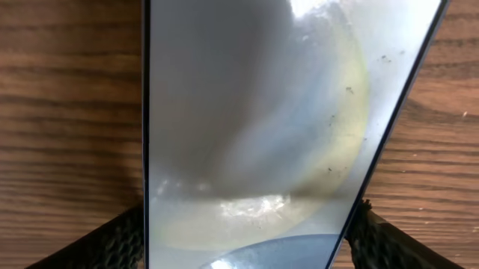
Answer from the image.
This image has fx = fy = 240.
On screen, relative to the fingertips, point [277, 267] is lower.
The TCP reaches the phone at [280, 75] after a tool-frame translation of 0.012 meters right, 0.058 meters up and 0.005 meters back.
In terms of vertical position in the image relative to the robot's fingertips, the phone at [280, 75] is further up.
